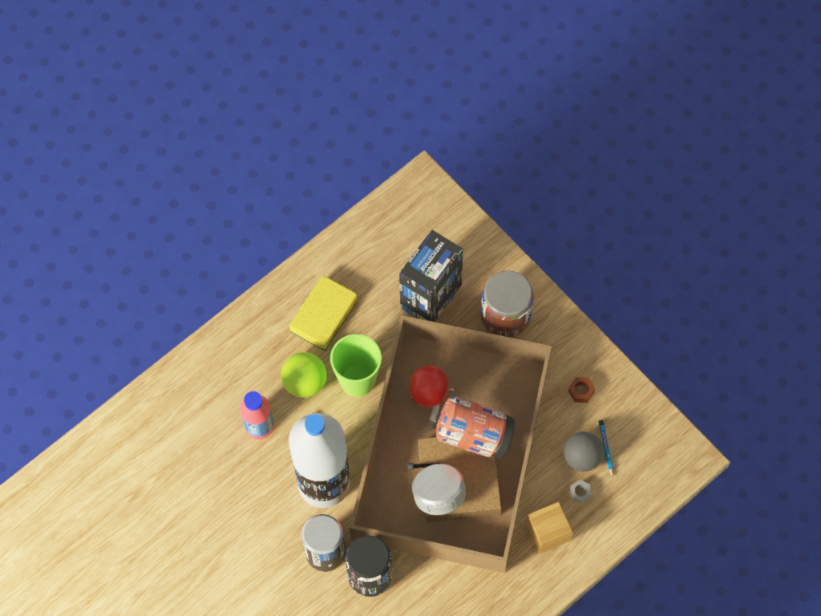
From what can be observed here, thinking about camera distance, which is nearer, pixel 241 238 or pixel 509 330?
pixel 509 330

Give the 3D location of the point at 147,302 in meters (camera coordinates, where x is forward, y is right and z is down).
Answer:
(4.209, -0.568, -0.011)

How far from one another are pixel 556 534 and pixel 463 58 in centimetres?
156.0

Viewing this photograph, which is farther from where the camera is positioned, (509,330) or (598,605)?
(598,605)

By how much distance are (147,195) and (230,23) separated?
464 mm

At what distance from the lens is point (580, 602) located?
3.957 metres

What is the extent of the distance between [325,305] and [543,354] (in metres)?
0.386

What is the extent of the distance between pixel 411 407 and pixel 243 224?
1084 millimetres

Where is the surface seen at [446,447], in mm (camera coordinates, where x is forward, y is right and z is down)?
(3250, 61, 231)

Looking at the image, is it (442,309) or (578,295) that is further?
(578,295)

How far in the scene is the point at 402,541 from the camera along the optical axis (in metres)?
3.175

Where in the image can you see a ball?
(584, 451)

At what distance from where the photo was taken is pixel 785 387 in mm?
4126

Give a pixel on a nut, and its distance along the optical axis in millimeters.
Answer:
(583,485), 3256 millimeters

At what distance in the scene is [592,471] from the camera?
10.758 feet

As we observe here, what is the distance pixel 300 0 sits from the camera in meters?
4.486

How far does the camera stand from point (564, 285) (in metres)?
4.217

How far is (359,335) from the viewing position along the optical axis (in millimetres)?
3255

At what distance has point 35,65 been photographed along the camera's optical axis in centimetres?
442.8
